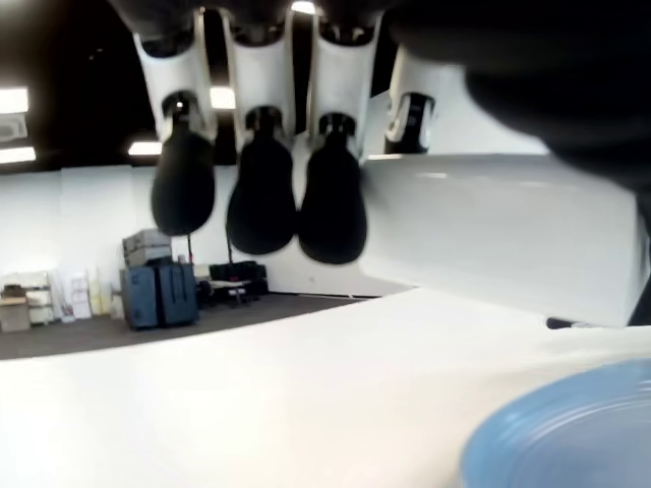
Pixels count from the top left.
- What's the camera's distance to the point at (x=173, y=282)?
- That's 4.76 meters.
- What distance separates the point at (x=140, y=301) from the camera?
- Roughly 4.61 meters.
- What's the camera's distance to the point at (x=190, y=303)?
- That's 4.87 meters.
